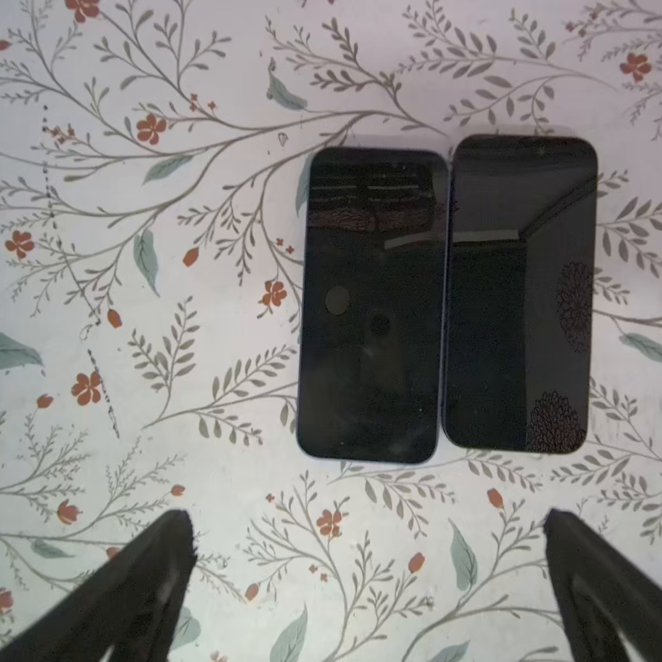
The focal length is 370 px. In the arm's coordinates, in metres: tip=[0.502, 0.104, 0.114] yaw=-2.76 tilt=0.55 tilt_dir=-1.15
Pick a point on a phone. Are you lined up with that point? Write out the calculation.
Phone: pixel (368, 389)
Going straight down, the gripper lands at: (375, 449)
Error right in the picture ≈ -0.003 m
Error up in the picture ≈ 0.028 m
Picture right, in the arm's axes = (cos(yaw), sin(yaw)) = (cos(-2.76), sin(-2.76)) = (-0.928, -0.372)
Picture up, in the arm's axes = (-sin(yaw), cos(yaw)) = (0.372, -0.928)
Move = error right × picture right + error up × picture up = -0.003 × (-0.928, -0.372) + 0.028 × (0.372, -0.928) = (0.013, -0.025) m
Goal = tip + move = (0.502, 0.104) + (0.013, -0.025) = (0.515, 0.079) m
Length of the move = √(0.013² + (-0.025)²) = 0.028 m
Lined up (within 0.02 m)? 0.028 ≥ 0.02, so no
